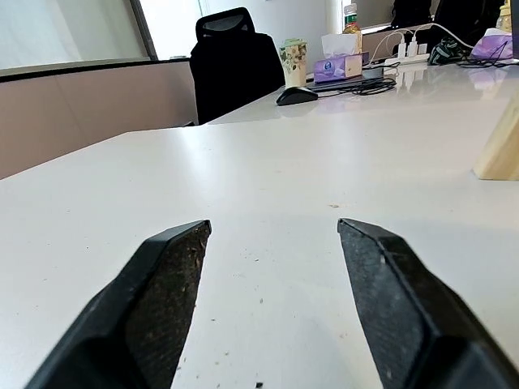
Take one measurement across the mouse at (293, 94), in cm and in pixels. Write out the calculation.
Real span ≈ 9.0 cm
Endpoints: (278, 97), (315, 92)
Span in pixels = √((315 − 278)² + (97 − 92)²) = 37 px
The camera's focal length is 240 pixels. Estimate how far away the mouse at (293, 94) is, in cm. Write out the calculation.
Depth = focal length × real span ÷ span in pixels = 240 × 9.0 ÷ 37 = 58.4 cm
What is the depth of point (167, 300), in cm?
6.5
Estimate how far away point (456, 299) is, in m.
0.055
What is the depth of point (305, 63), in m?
0.772
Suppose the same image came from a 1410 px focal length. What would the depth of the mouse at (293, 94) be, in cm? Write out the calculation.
Depth = focal length × real span ÷ span in pixels = 1410 × 9.0 ÷ 37 = 343.0 cm
